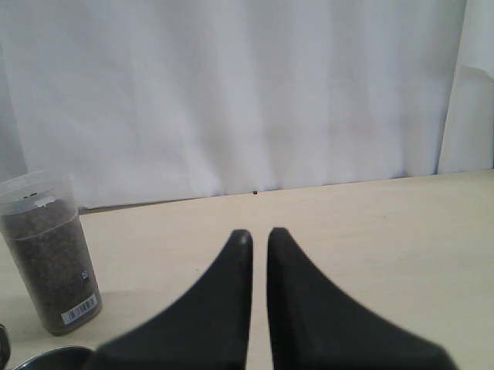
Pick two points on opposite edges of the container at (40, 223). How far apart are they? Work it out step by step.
Physical size ≈ 18.2 cm
Edge pixels: (27, 174), (68, 331)
Size in the image = √((68 − 27)² + (331 − 174)²) = 162 px
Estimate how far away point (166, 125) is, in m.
0.674
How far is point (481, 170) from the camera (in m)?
0.726
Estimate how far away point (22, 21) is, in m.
0.595
